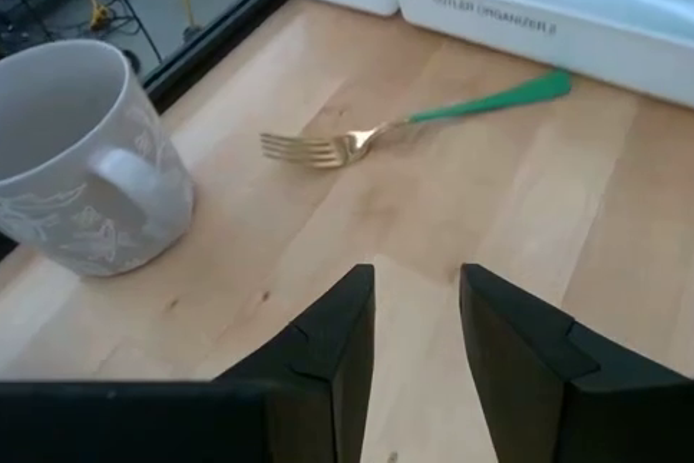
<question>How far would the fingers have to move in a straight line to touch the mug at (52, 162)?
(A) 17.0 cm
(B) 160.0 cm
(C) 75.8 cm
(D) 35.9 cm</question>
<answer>A</answer>
